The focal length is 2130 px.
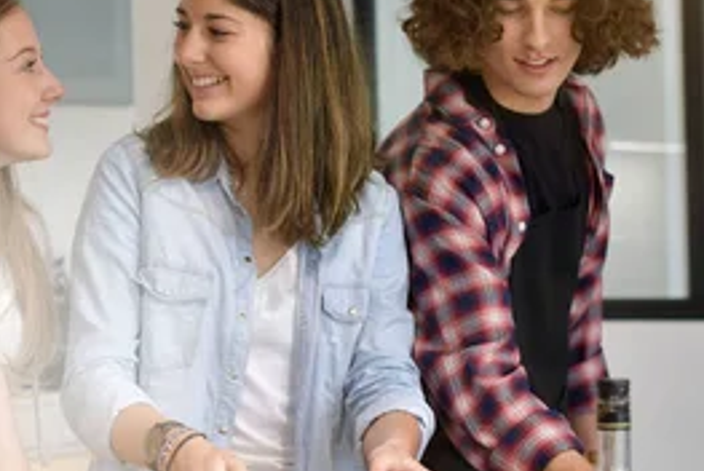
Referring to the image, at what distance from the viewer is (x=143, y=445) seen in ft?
7.89

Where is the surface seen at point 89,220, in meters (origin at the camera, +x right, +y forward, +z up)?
(-0.33, 2.70, 0.02)

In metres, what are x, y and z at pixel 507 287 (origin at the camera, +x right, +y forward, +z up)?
(0.20, 2.80, -0.07)

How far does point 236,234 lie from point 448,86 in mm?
376

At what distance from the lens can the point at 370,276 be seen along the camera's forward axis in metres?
2.72

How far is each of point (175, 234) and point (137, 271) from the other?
67 millimetres

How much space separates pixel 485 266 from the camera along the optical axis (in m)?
2.75

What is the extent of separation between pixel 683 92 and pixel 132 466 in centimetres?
287

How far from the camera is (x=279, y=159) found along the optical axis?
2710mm

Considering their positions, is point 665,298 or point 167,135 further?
point 665,298

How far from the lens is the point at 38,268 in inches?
141

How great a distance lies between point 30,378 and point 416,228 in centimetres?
114

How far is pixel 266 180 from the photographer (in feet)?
8.93

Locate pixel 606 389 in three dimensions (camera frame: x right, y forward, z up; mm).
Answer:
(222, 1877, -135)

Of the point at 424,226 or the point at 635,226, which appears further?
the point at 635,226

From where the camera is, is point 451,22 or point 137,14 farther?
point 137,14

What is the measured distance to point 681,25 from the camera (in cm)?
525

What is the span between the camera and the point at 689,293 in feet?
17.3

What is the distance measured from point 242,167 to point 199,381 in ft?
0.94

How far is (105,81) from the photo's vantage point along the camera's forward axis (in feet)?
15.4

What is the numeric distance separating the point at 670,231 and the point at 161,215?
282cm
